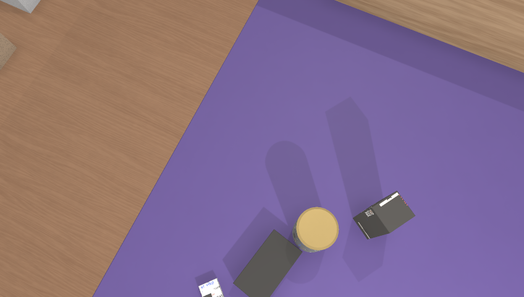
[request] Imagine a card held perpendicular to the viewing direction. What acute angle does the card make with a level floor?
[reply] About 17°.
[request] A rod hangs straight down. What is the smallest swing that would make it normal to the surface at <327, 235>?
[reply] About 0°.
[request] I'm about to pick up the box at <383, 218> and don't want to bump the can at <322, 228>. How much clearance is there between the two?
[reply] About 5 cm.
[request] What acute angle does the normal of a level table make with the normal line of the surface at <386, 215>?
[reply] About 0°.
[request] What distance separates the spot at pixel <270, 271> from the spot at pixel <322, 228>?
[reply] About 14 cm.
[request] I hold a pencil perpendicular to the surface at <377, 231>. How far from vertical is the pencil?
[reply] About 90°.
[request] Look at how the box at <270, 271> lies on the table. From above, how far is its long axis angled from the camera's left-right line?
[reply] About 52°.
